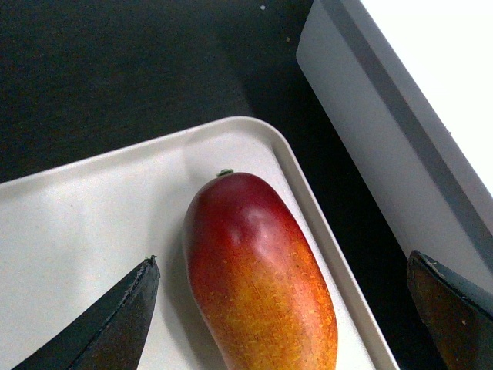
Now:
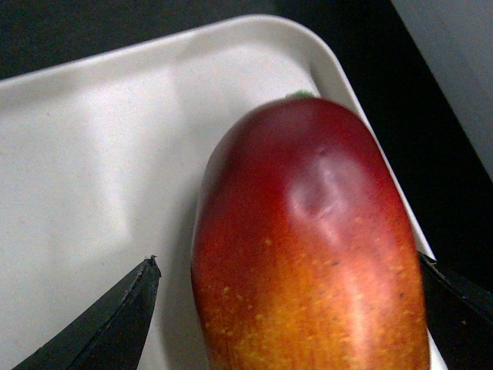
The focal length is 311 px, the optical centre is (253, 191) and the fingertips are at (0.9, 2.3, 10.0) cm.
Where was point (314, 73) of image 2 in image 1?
[274, 149]
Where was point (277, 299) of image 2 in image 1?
[237, 288]
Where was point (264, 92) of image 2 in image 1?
[242, 162]
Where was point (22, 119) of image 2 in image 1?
[85, 183]
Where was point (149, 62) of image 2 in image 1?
[167, 146]
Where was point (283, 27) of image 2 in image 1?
[253, 122]
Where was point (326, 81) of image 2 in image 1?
[281, 154]
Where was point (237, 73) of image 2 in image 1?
[225, 151]
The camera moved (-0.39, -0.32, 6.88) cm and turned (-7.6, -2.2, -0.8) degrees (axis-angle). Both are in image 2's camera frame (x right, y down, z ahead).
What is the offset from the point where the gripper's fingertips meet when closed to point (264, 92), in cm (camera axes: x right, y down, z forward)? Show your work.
In image 1: (242, 162)
Lens distortion: small
With the camera's turn undone = (242, 162) rotated by (7.6, 2.2, 0.8) degrees = (255, 120)
Disparity in y = 120 - 92 = 28 px
Pixels from centre = 120 - 191 = -71 px
Depth = (focal length · move down - pixels from centre · move ahead) / disparity = (311 · (-0.32) - (-71) · 6.88) / 28 = (-99.52 - (-488.48)) / 28 = 388.96 / 28 = 13.9 cm
Right of the camera = (x - centre x) · depth / focal length = (264 - 253) · 13.9 / 311 = 0.5 cm
Down from the camera = (y - centre y) · depth / focal length = (92 - 191) · 13.9 / 311 = -4.4 cm
Offset = (right, down, depth) - fingertips = (0.5, -4.4, 13.9) - (0.9, 2.3, 10.0) = (-0.4, -6.7, 3.9) cm
Would closing now pinch that exact spot? no
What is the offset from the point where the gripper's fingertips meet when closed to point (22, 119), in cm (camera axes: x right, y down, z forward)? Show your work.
In image 1: (85, 183)
Lens distortion: small
With the camera's turn undone = (85, 183) rotated by (7.6, 2.2, 0.8) degrees = (99, 140)
Disparity in x = 99 - 22 = 77 px
Pixels from centre = 99 - 253 = -154 px
Depth = (focal length · move right - pixels from centre · move ahead) / disparity = (311 · (-0.39) - (-154) · 6.88) / 77 = (-121.29 - (-1059.52)) / 77 = 938.23 / 77 = 12.2 cm
Right of the camera = (x - centre x) · depth / focal length = (22 - 253) · 12.2 / 311 = -9.1 cm
Down from the camera = (y - centre y) · depth / focal length = (119 - 191) · 12.2 / 311 = -2.8 cm
Offset = (right, down, depth) - fingertips = (-9.1, -2.8, 12.2) - (0.9, 2.3, 10.0) = (-10.0, -5.1, 2.2) cm
Would closing now pinch that exact spot? no
